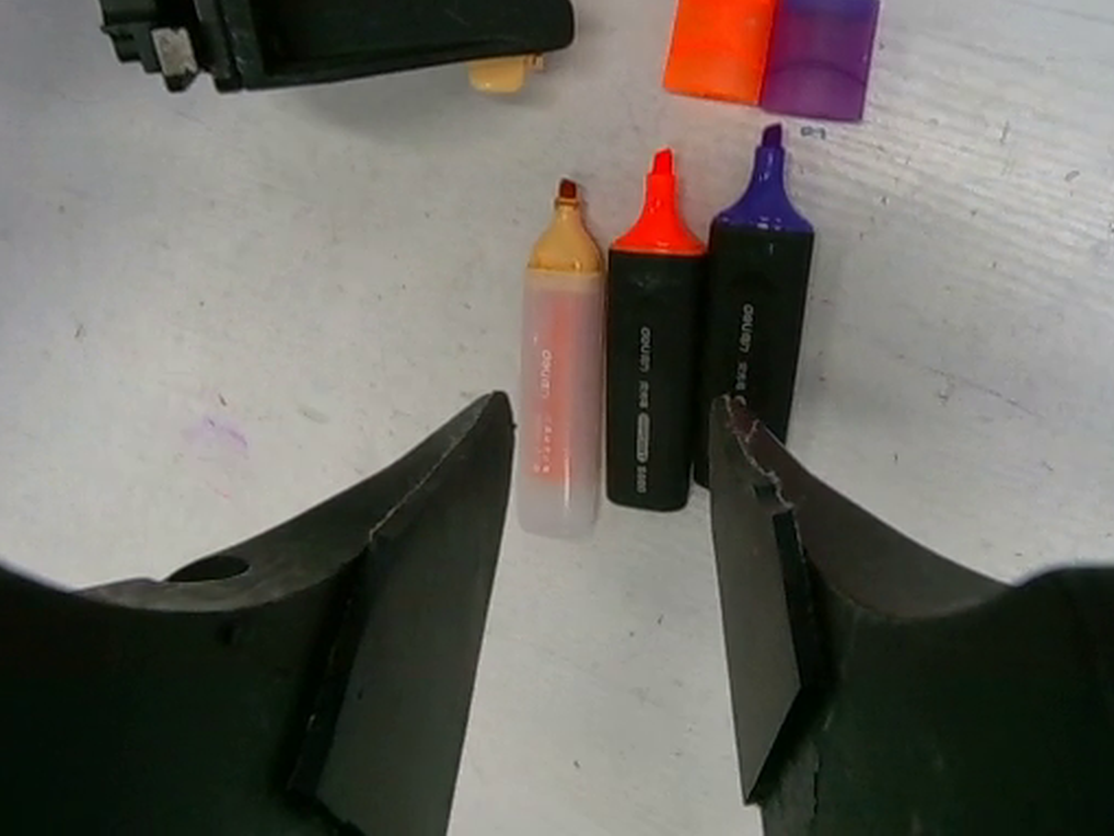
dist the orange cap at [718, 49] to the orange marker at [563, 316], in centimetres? approx 8.3 cm
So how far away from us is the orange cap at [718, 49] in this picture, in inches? It's 8.7 in away.
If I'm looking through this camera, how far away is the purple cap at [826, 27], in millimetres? Approximately 211 mm.
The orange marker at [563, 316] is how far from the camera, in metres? About 0.240 m.
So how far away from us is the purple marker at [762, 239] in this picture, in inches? Looks like 8.6 in.
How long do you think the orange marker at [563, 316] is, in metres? Looks like 0.104 m.
